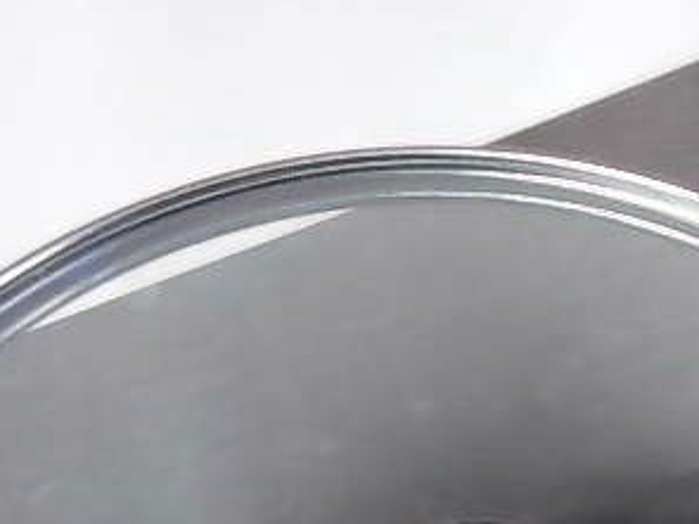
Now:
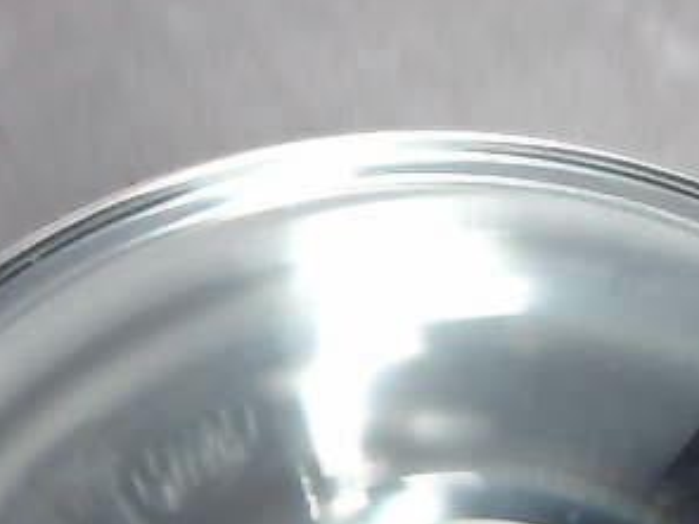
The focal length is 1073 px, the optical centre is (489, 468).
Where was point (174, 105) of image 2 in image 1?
out of view
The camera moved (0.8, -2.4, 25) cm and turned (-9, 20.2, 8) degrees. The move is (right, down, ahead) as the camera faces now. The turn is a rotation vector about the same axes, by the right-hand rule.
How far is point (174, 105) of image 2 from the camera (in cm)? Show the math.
Match in image 1: out of view, so can't triangulate
Depth by eye ~ 38.6 cm
